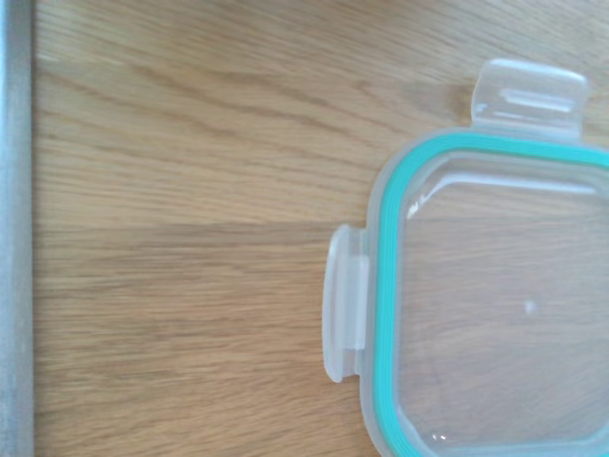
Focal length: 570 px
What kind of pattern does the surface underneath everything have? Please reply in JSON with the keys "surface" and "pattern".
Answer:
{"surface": "wood", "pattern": "wood grain"}
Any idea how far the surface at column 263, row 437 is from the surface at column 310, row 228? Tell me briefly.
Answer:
roughly 7.0 centimetres
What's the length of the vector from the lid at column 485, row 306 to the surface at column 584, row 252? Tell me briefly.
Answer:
5.1 centimetres or so.
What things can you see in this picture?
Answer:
Clear plastic lid, wooden surface, grey metallic-looking strip
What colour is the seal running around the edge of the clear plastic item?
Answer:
Turquoise
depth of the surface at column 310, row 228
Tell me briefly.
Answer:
Estimated at 19.5 centimetres.
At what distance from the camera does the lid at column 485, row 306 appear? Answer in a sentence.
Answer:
The camera is 21.5 centimetres from the lid at column 485, row 306.
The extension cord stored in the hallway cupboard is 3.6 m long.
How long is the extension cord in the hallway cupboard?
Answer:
The extension cord is 3.6 m long.
